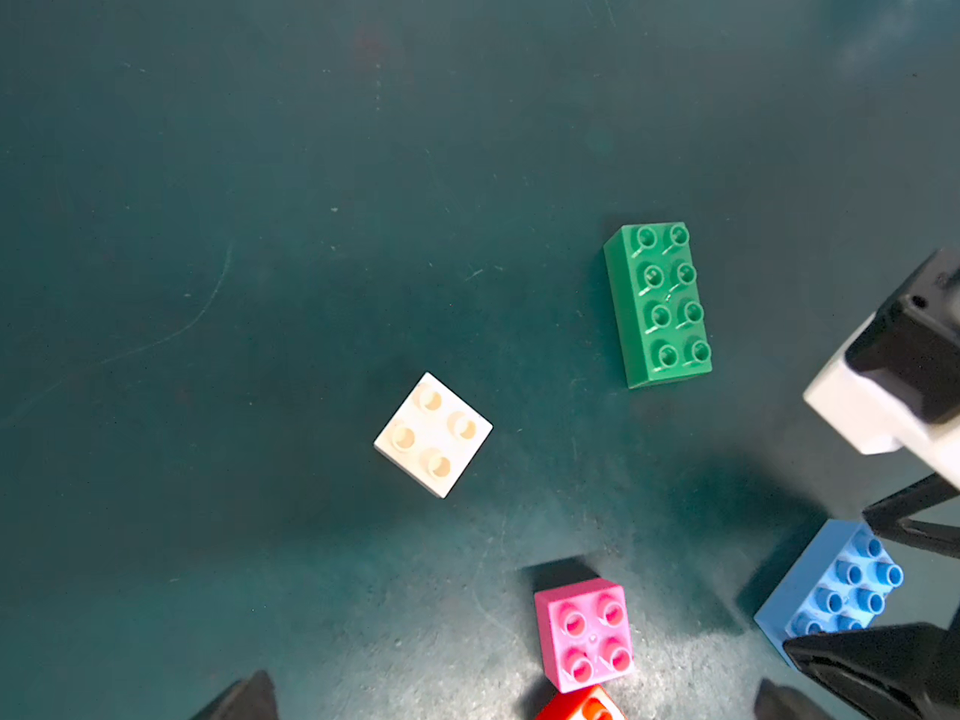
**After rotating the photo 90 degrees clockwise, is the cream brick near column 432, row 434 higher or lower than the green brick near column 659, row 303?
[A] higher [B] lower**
A

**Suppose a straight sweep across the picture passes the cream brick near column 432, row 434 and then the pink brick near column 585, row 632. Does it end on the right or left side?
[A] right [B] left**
A

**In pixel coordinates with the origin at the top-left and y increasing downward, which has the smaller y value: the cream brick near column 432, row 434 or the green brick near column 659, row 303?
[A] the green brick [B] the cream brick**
A

